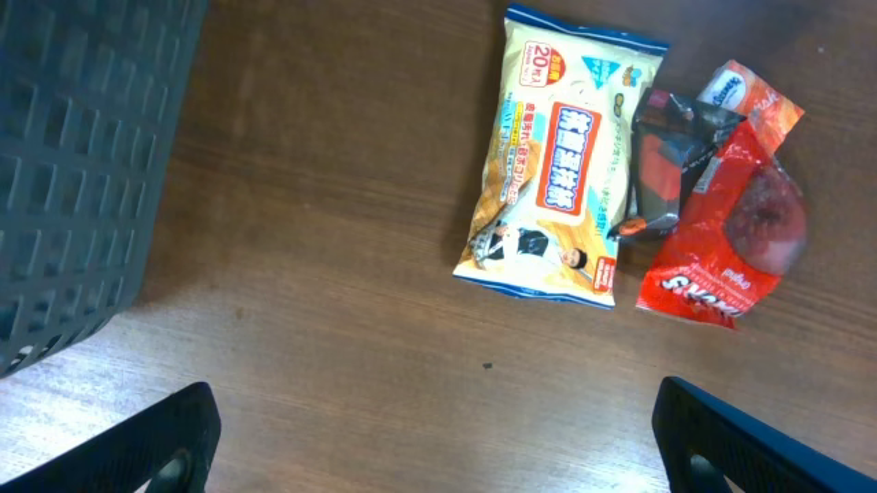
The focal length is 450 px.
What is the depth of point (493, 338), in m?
0.384
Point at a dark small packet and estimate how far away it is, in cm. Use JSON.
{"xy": [683, 128], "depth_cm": 35.9}
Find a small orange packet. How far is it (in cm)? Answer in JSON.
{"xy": [737, 91], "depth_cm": 35.7}
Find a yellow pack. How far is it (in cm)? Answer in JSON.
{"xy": [540, 252], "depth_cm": 34.9}
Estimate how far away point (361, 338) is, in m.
0.381
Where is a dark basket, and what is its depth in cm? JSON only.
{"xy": [96, 54], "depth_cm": 25.0}
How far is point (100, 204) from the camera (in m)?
0.289
